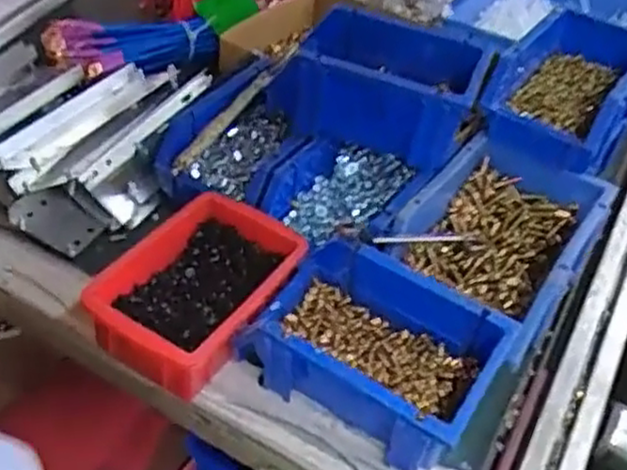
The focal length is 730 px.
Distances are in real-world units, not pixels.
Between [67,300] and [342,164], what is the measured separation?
0.248 meters

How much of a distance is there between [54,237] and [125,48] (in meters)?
0.241

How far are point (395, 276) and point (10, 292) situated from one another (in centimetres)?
28.3

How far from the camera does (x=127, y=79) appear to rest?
2.303 ft

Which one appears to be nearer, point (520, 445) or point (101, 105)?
point (520, 445)

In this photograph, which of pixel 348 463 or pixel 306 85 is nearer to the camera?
pixel 348 463

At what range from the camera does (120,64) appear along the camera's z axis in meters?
0.701

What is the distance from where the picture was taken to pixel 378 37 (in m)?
0.638

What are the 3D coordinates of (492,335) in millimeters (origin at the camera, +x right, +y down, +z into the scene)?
(117, 66, 478)

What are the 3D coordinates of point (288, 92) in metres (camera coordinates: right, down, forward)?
(-0.021, -0.115, 0.588)

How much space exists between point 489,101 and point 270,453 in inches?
12.87

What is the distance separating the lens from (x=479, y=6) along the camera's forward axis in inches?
32.32

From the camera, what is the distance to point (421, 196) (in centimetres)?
54.4

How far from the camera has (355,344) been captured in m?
0.502

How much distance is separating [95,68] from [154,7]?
16.1cm

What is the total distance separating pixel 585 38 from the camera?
2.237 ft

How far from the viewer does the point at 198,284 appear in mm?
545

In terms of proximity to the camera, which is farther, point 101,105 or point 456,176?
point 101,105

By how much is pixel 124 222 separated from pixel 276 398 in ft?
0.702

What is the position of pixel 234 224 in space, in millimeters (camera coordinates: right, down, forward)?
(-60, -8, 554)

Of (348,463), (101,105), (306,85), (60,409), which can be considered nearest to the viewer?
(348,463)

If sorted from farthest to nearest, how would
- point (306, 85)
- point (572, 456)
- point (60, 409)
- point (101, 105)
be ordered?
point (60, 409) > point (101, 105) > point (306, 85) > point (572, 456)

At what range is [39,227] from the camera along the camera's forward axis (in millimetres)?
590
